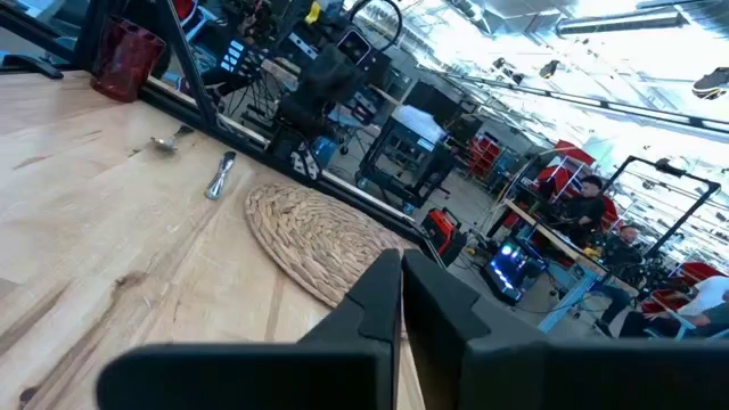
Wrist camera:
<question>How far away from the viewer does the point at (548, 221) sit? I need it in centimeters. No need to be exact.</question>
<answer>307 cm.</answer>
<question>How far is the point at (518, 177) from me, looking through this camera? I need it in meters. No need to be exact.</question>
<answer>I'd estimate 3.43 m.</answer>
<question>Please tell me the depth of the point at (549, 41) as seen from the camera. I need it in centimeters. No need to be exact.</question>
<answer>388 cm or so.</answer>
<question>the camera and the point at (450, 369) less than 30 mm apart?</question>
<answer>No</answer>
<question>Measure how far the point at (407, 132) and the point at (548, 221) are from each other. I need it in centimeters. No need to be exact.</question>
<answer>Roughly 140 cm in a straight line.</answer>
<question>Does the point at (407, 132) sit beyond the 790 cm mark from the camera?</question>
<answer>No</answer>
